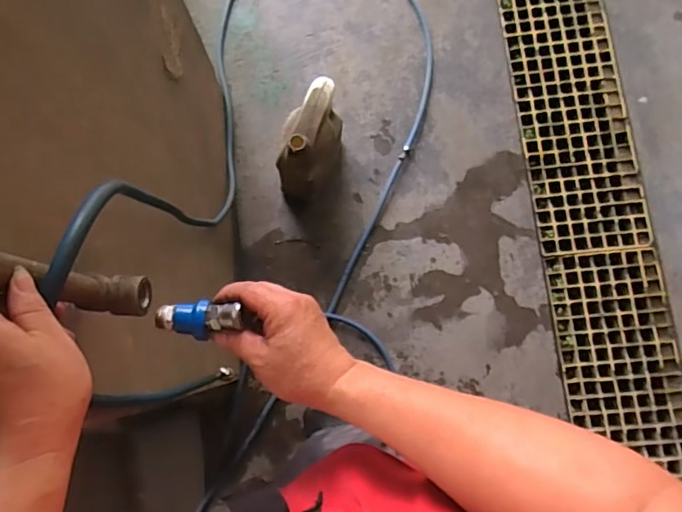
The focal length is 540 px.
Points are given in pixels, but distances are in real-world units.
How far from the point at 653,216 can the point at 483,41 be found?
0.63 metres

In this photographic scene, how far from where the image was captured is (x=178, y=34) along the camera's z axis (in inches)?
38.78

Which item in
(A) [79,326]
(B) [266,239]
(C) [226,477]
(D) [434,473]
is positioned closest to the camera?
(D) [434,473]

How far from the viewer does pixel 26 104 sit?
1.454 feet

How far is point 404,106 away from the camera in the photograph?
147.4 centimetres

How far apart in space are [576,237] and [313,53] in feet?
2.80

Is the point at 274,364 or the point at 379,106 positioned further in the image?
the point at 379,106

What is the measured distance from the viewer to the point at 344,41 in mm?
1521

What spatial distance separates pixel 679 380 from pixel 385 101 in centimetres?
101.2

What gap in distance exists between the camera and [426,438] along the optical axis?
0.39 m

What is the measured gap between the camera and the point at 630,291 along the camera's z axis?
1402mm

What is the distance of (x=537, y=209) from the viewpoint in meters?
1.44

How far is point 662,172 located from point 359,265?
2.618ft

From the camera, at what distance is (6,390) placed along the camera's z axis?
0.961 feet

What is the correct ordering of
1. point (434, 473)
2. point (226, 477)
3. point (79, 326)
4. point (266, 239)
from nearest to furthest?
point (434, 473) → point (79, 326) → point (226, 477) → point (266, 239)

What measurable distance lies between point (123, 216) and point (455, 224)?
0.97 metres

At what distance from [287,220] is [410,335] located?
429mm

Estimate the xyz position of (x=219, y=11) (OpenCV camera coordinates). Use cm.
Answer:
(-35.4, -71.1, 153.4)

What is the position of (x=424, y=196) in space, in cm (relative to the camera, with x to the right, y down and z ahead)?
(21.4, -15.6, 142.2)

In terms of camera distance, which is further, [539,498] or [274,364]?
[274,364]

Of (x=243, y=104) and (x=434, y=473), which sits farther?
(x=243, y=104)

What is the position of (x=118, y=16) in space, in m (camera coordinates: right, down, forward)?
(-0.290, -0.311, 0.675)

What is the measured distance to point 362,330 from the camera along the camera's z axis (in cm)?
135.7
